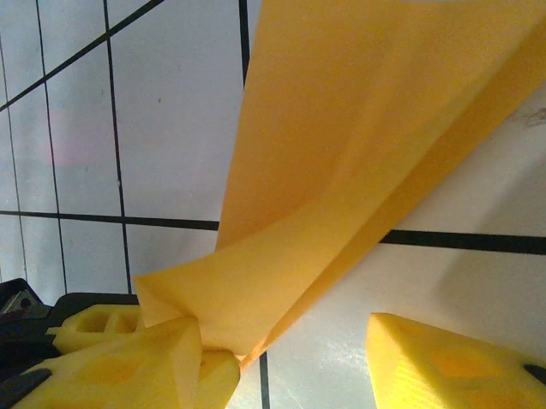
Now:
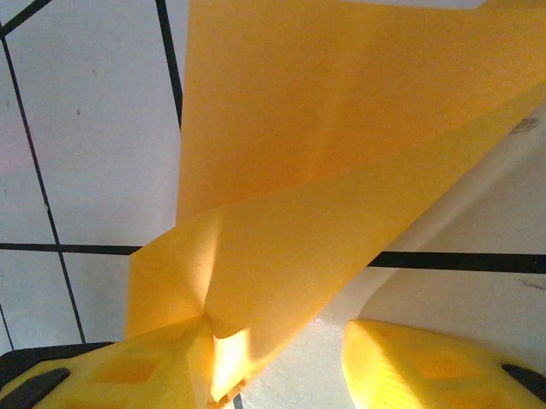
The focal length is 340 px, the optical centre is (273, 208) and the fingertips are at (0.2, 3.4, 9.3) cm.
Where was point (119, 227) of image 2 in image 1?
[178, 203]
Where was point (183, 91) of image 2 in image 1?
[245, 90]
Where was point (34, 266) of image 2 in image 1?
[99, 236]
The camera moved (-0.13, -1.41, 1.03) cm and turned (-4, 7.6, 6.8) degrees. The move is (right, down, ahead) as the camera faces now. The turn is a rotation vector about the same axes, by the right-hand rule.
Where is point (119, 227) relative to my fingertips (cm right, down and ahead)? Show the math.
In image 1: (178, 203)
Lens distortion: small
Corrected for the turn = (178, 203) rotated by (4, -7.6, -6.8) degrees = (126, 193)
Shift in y = 193 - 227 = -34 px
Pixels from centre = 193 - 208 = -15 px
Depth = (focal length * move down - pixels from centre * move ahead) / shift = (340 * (-1.41) - (-15) * 1.03) / (-34) = (-479.4 - (-15.45)) / (-34) = -463.95 / (-34) = 13.6 cm
Right of the camera = (x - centre x) * depth / focal length = (119 - 273) * 13.6 / 340 = -6.2 cm
Down from the camera = (y - centre y) * depth / focal length = (227 - 208) * 13.6 / 340 = 0.8 cm
From the fingertips = (right, down, depth) - fingertips = (-6.2, 0.8, 13.6) - (0.2, 3.4, 9.3) = (-6.4, -2.6, 4.3) cm
Between the fingers? no
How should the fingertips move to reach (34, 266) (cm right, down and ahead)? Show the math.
In image 1: (99, 236)
Lens distortion: small
Corrected for the turn = (99, 236) rotated by (4, -7.6, -6.8) degrees = (43, 238)
Shift in y = 238 - 266 = -28 px
Pixels from centre = 238 - 208 = 30 px
Depth = (focal length * move down - pixels from centre * move ahead) / shift = (340 * (-1.41) - 30 * 1.03) / (-28) = (-479.4 - 30.9) / (-28) = -510.3 / (-28) = 18.2 cm
Right of the camera: about -13.0 cm
Down from the camera: about 3.2 cm
From the fingertips = (right, down, depth) - fingertips = (-13.0, 3.2, 18.2) - (0.2, 3.4, 9.3) = (-13.2, -0.2, 8.9) cm
Between the fingers? no
